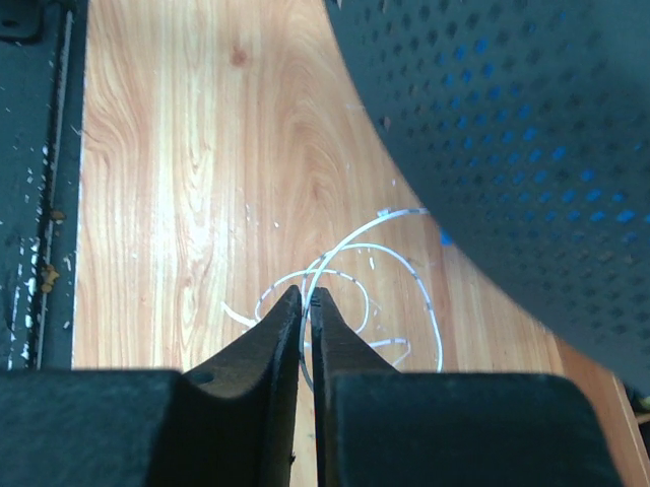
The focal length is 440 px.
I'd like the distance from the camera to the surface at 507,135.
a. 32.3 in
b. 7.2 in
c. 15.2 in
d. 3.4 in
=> d
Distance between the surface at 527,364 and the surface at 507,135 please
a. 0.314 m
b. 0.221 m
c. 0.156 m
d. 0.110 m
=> a
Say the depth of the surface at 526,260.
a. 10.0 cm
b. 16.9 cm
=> a
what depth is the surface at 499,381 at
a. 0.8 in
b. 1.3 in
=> b
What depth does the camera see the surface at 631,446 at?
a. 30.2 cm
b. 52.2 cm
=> a
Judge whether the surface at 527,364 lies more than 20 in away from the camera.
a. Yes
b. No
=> b
